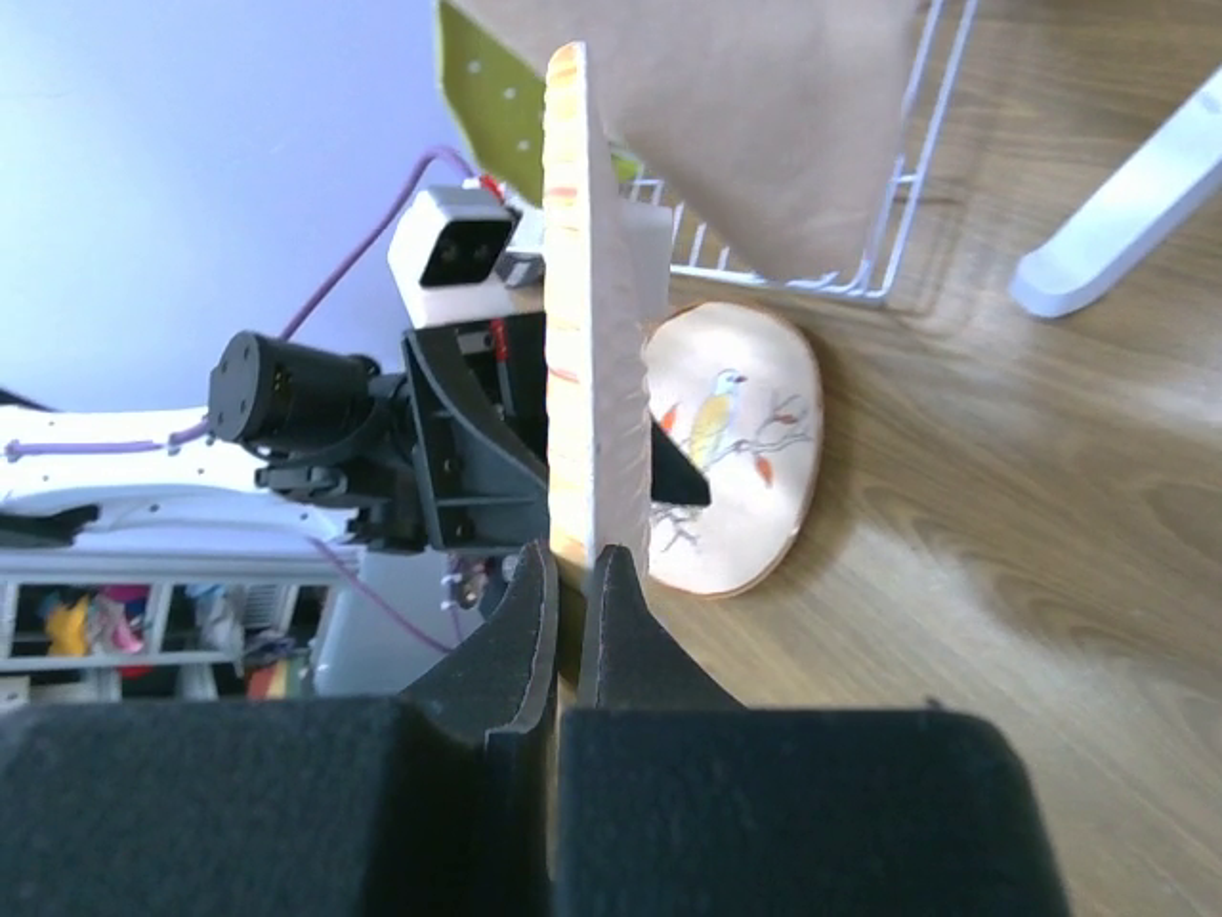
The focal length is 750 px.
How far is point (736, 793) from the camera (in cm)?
3.1
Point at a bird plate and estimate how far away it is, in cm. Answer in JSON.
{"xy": [736, 392], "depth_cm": 49.6}
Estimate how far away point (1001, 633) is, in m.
0.358
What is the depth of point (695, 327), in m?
0.517
